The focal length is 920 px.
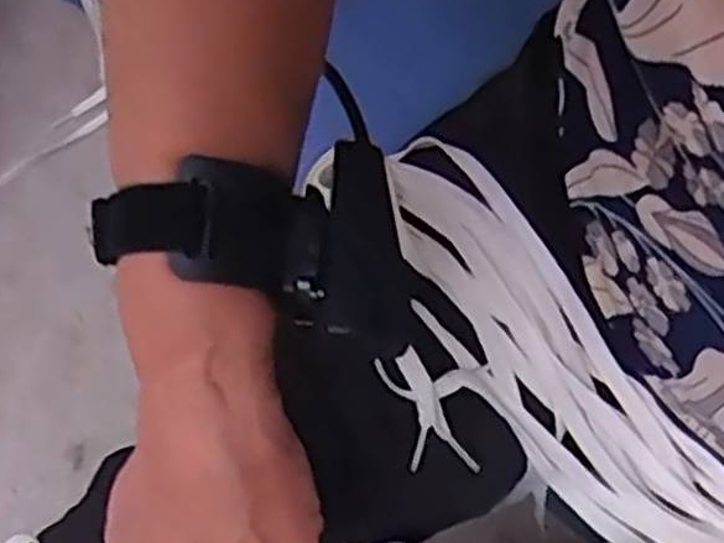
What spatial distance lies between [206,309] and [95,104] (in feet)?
2.23

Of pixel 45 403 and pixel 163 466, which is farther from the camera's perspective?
pixel 45 403

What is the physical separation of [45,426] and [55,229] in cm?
18.3

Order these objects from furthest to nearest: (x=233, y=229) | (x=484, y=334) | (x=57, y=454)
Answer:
(x=57, y=454) > (x=484, y=334) > (x=233, y=229)

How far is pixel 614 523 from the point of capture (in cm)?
36.6

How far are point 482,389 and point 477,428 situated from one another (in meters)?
0.02

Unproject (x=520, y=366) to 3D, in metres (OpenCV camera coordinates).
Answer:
(0.066, 0.040, 0.377)

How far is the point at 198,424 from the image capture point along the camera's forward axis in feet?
0.90

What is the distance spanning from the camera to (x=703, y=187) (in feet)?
0.99

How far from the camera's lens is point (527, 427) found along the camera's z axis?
379 mm

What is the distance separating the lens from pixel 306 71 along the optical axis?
316mm

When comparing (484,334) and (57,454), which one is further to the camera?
(57,454)

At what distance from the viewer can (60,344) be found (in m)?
0.83

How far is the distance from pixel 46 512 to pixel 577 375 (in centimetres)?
55.1

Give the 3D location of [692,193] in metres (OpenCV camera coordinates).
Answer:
(0.113, -0.026, 0.310)

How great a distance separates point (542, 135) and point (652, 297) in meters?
0.08

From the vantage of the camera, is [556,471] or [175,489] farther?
[556,471]

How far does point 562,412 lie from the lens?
379mm

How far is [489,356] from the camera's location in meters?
0.38

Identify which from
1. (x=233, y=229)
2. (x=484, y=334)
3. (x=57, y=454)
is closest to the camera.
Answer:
(x=233, y=229)

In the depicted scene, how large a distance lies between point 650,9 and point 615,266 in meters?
0.12

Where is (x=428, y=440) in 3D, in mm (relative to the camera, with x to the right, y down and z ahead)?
(29, 72, 381)

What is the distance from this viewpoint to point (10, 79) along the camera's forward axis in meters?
0.87
